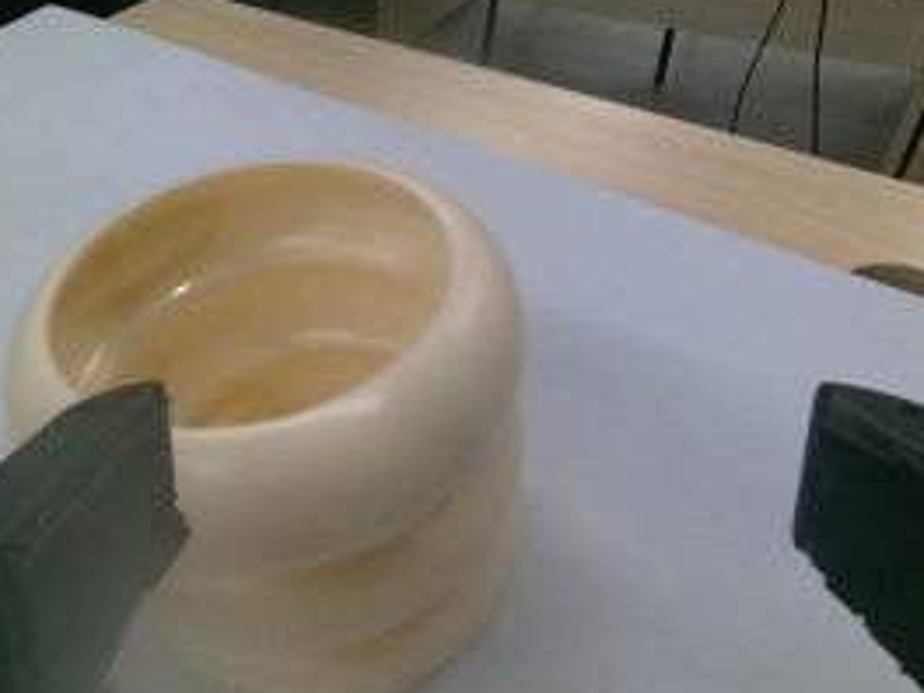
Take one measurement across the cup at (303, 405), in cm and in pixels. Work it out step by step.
Actual span ≈ 12.8 cm
Edges: (144, 196), (477, 633)
Span in the image = √((477 - 144)² + (633 - 196)²) = 549 px
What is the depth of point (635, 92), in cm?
165.9
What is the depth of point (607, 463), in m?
0.226
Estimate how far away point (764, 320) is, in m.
0.260
